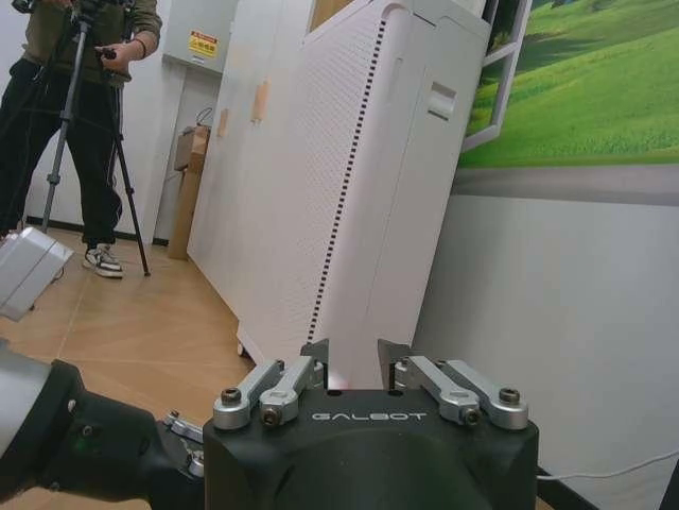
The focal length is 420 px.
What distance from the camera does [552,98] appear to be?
42.97 inches

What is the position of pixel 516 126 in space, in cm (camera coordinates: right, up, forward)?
(52.0, 37.9, 118.4)

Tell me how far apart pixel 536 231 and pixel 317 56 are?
2.529 feet

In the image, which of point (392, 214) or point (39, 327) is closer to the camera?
point (392, 214)

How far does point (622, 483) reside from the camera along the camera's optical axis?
2.666 ft

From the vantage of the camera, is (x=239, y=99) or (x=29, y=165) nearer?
(x=29, y=165)

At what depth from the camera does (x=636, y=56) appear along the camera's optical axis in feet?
3.02

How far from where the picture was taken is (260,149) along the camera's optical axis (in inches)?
64.99

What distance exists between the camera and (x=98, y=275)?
2008 millimetres

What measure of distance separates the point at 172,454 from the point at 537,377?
3.242 ft

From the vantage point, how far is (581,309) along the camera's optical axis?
93.8 centimetres

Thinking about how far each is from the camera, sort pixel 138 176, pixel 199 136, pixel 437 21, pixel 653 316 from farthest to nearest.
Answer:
pixel 138 176 → pixel 199 136 → pixel 437 21 → pixel 653 316

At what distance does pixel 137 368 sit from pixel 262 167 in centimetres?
84.1

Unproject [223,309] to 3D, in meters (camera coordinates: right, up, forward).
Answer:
(-0.514, -0.234, 1.919)

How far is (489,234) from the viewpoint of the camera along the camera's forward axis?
3.978 feet

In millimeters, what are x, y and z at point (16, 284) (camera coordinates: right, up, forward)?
(-149, -12, 193)

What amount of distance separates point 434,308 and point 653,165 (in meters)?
0.71

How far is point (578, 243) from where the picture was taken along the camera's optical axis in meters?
0.97

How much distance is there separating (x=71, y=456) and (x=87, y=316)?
1.43 m

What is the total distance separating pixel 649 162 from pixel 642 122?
0.09m

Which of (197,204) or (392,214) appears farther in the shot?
(197,204)

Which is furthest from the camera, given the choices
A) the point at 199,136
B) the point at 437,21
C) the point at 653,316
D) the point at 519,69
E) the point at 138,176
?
the point at 138,176

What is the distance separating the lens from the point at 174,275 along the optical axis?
7.881ft
